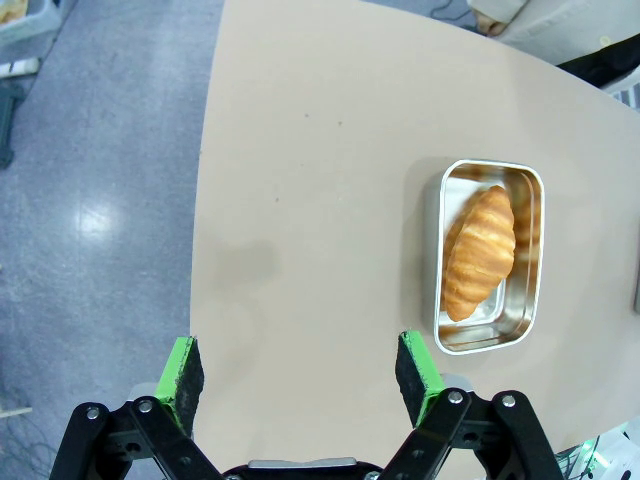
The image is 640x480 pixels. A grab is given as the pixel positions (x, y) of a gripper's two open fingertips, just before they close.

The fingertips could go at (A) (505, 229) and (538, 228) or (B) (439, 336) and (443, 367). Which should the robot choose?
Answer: A

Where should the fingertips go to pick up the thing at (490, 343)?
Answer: [[477, 324], [478, 355]]

